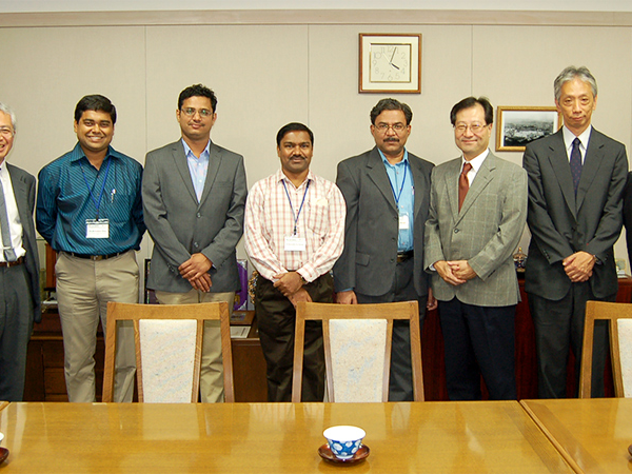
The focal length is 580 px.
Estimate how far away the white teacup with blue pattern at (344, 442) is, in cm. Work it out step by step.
Opposite edges: (323, 434), (366, 434)
Real size: about 10.8 cm
Size in the image = 366 - 323 = 43 px
Distance from the camera = focal length * real size / size in the image = 580 * 10.8 / 43 = 145.7 cm
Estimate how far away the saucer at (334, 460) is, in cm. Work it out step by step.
Opposite edges: (318, 453), (369, 453)
Real size: about 13.2 cm
Size in the image = 369 - 318 = 51 px
Distance from the camera = focal length * real size / size in the image = 580 * 13.2 / 51 = 150.1 cm
